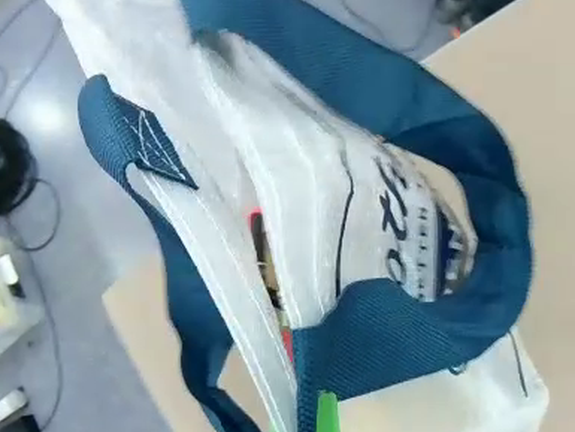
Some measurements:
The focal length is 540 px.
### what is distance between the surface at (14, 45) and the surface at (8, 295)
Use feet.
about 3 feet

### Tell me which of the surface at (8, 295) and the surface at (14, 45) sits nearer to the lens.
the surface at (8, 295)

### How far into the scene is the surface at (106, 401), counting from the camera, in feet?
about 5 feet

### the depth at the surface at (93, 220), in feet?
about 5 feet

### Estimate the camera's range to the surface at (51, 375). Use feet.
about 5 feet

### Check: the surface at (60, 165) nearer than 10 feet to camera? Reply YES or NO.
YES

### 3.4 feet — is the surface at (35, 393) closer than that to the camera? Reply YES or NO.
NO

